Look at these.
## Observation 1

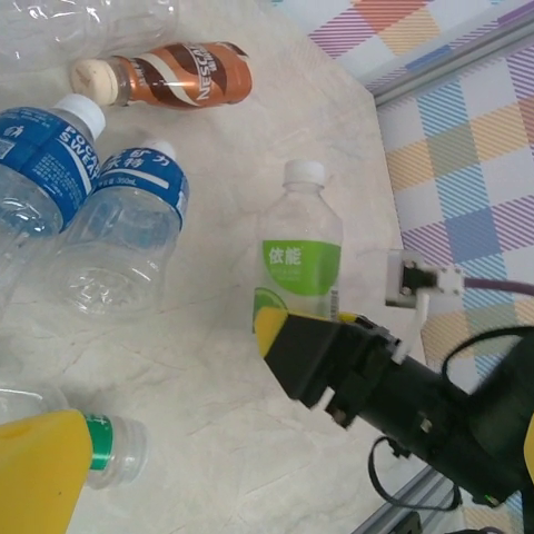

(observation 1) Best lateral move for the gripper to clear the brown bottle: right.
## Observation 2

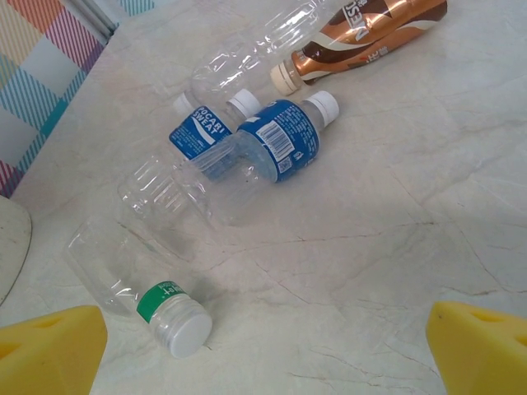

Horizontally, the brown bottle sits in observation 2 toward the right.
